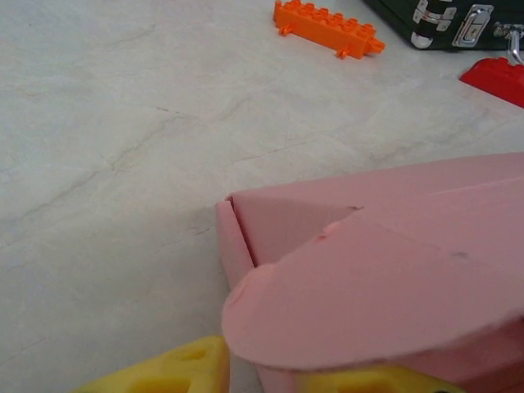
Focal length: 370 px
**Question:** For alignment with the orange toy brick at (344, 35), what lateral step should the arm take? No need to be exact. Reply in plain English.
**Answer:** My estimate is 8cm right.

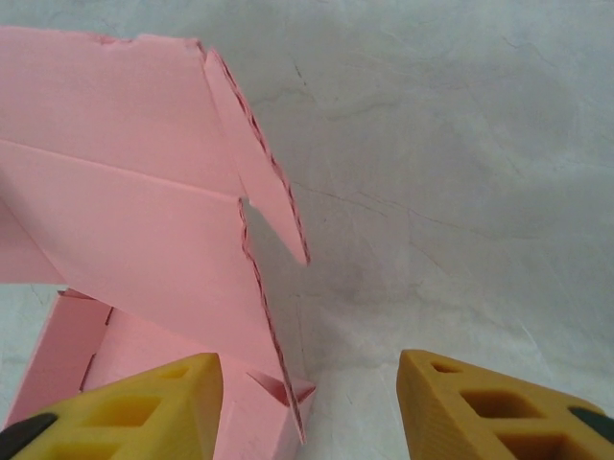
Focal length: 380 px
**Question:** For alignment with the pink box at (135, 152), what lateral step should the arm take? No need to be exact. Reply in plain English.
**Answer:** My estimate is 5cm left.

